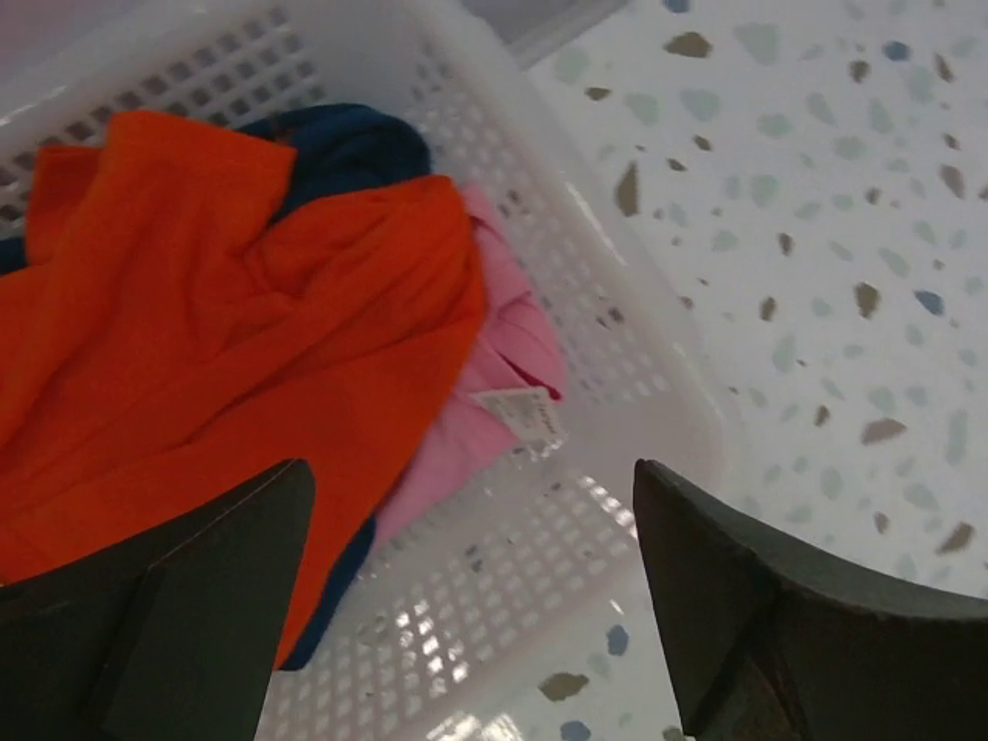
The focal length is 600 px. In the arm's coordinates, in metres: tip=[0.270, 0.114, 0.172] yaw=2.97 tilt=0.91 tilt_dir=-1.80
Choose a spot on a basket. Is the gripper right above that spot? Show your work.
Basket: pixel (479, 582)
Spot straight below the gripper: (462, 446)
Gap right in the picture ≈ 0.009 m
Gap up in the picture ≈ -0.062 m
Picture right, in the arm's axes = (cos(yaw), sin(yaw)) = (cos(2.97), sin(2.97)) = (-0.985, 0.171)
Picture up, in the arm's axes = (-sin(yaw), cos(yaw)) = (-0.171, -0.985)
Move = gap right × picture right + gap up × picture up = 0.009 × (-0.985, 0.171) + (-0.062) × (-0.171, -0.985) = (0.002, 0.063) m
New position = tip + move = (0.270, 0.114) + (0.002, 0.063) = (0.272, 0.177) m
Length of the move = √(0.002² + 0.063²) = 0.063 m
Lined up (within 0.02 m)? 0.063 ≥ 0.02, so no
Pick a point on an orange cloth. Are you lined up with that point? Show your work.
Orange cloth: pixel (190, 346)
Spot straight below the gripper: (462, 446)
Gap right in the picture ≈ -0.103 m
Gap up in the picture ≈ 0.040 m
Picture right, in the arm's axes = (cos(yaw), sin(yaw)) = (cos(2.97), sin(2.97)) = (-0.985, 0.171)
Picture up, in the arm's axes = (-sin(yaw), cos(yaw)) = (-0.171, -0.985)
Move = gap right × picture right + gap up × picture up = -0.103 × (-0.985, 0.171) + 0.040 × (-0.171, -0.985) = (0.095, -0.057) m
New position = tip + move = (0.270, 0.114) + (0.095, -0.057) = (0.365, 0.057) m
Length of the move = √(0.095² + (-0.057)²) = 0.111 m
Lined up (within 0.02 m)? 0.111 ≥ 0.02, so no
